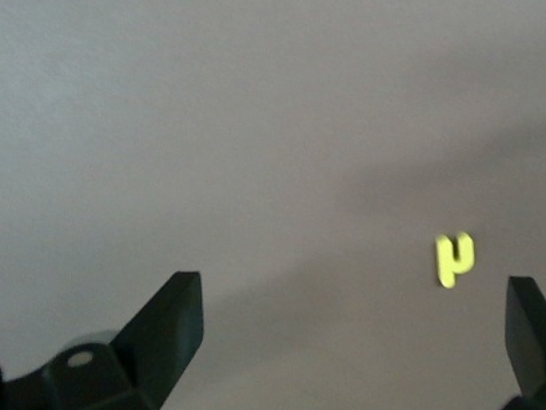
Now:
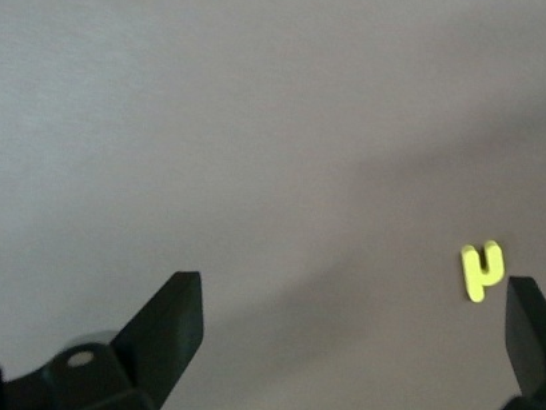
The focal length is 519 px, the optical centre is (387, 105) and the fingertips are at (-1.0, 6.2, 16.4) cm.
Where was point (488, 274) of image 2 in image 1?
[460, 263]
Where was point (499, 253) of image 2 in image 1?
[471, 243]
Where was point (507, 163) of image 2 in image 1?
[483, 166]
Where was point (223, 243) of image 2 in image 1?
[210, 236]
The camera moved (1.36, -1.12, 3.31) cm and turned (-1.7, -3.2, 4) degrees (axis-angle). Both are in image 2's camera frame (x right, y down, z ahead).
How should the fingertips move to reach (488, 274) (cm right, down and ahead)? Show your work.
Match in image 1: (460, 263)
Lens distortion: small
Without the rotation = (460, 263) rotated by (1.7, 3.2, -4) degrees = (499, 241)
Disparity in y = 241 − 274 = -33 px
Pixels from centre = 241 − 105 = 136 px
Depth = (focal length × move down − pixels from centre × move ahead) / disparity = (519 × (-1.12) − 136 × 3.31) / (-33) = (-581.28 − 450.16) / (-33) = -1031.44 / (-33) = 31.3 cm
Right of the camera = (x − centre x) × depth / focal length = (488 − 387) × 31.3 / 519 = 6.1 cm
Down from the camera = (y − centre y) × depth / focal length = (274 − 105) × 31.3 / 519 = 10.2 cm
Offset = (right, down, depth) − fingertips = (6.1, 10.2, 31.3) − (-1.0, 6.2, 16.4) = (7.1, 4.0, 14.9) cm
Is that point where the fingertips would close? no
